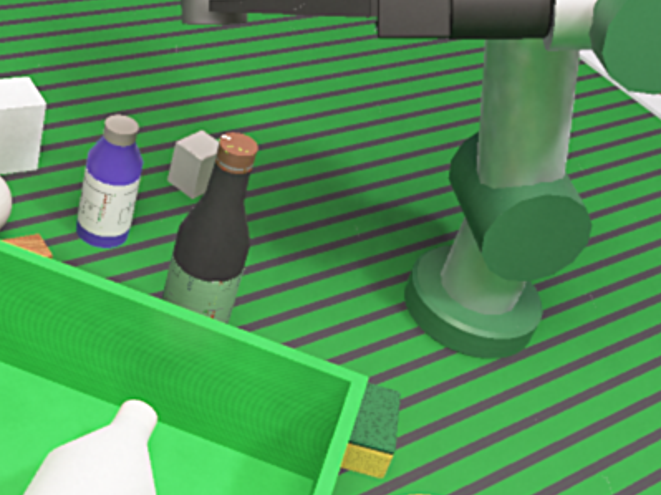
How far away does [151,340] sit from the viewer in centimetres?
92.2

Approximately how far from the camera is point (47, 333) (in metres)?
0.945

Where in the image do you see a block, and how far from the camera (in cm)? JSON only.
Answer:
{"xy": [192, 163], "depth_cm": 119.6}

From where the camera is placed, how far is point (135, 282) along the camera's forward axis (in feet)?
3.603

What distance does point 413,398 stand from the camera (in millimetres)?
1077

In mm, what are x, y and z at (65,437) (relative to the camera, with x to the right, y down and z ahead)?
(-209, 150, 933)

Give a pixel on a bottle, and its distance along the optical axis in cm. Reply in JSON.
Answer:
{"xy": [214, 237], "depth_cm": 92.9}

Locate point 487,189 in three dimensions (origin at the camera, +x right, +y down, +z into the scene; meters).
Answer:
(0.141, -0.052, 1.062)

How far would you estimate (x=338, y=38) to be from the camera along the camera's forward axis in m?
1.570

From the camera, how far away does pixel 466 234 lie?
43.91 inches

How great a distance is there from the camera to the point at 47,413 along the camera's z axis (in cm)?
94.8

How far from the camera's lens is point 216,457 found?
0.958 m
